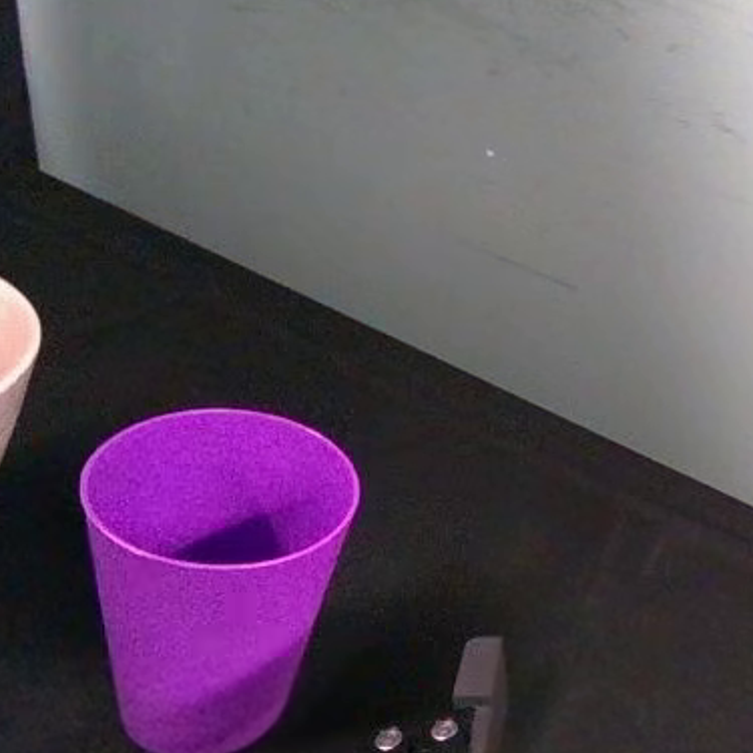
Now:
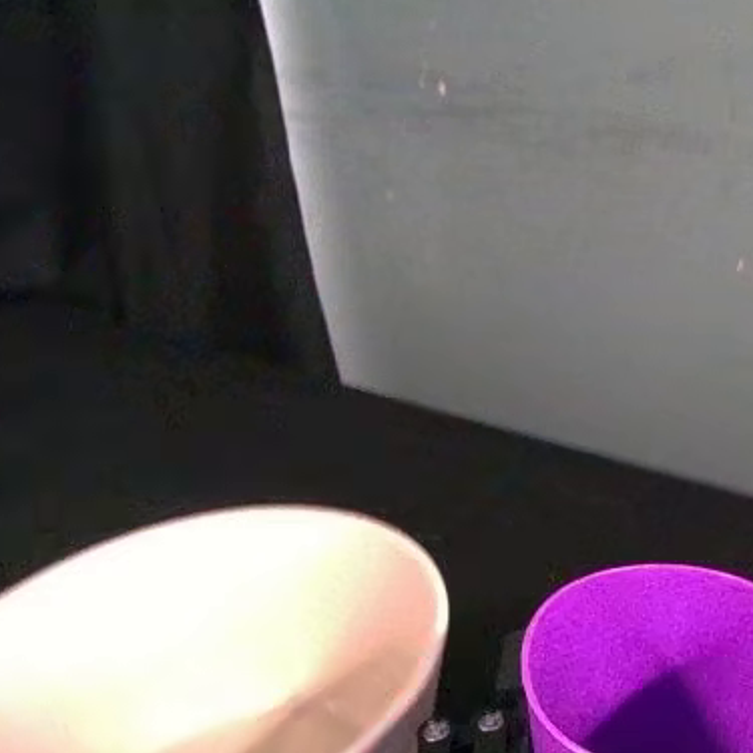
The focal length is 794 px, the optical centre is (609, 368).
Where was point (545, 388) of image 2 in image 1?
[275, 230]
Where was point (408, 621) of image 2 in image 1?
[2, 371]
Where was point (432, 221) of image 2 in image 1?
[180, 21]
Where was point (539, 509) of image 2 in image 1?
[206, 323]
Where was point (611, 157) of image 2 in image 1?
[385, 9]
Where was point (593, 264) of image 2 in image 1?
[347, 114]
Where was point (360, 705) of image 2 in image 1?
out of view
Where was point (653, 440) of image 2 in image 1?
[376, 305]
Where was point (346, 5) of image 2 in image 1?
out of view
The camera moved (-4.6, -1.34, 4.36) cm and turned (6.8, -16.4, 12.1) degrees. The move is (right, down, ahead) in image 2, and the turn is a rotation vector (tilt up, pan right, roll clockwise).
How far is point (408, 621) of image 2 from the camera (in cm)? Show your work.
Match in image 1: (2, 371)
Lens distortion: too large to triangulate
Depth by eye ≈ 24.5 cm
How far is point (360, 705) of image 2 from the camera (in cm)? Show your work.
Match in image 1: out of view, so can't triangulate
Depth by eye ≈ 26.3 cm
